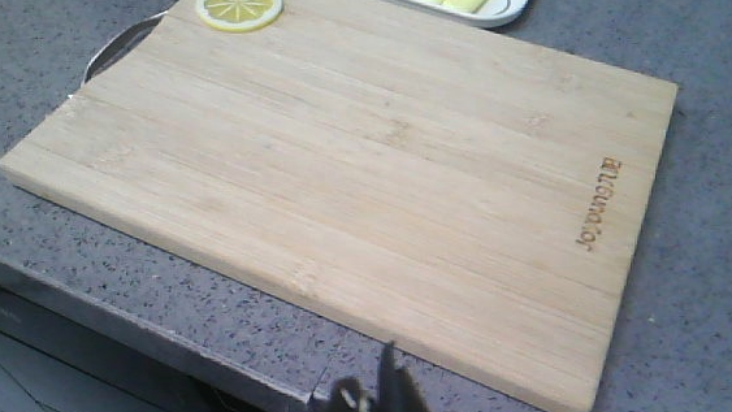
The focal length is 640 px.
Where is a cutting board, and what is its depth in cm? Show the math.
Position in the image: (432, 181)
Edges: (136, 48), (631, 256)
Span in pixels = sqrt((631 - 136)^2 + (256 - 48)^2) = 537 px
Physical span: about 31.6 cm
Depth = focal length * physical span / span in pixels = 640 * 31.6 / 537 = 37.7 cm
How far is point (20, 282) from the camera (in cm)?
33.7
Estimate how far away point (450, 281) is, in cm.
31.0
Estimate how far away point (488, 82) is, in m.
0.397
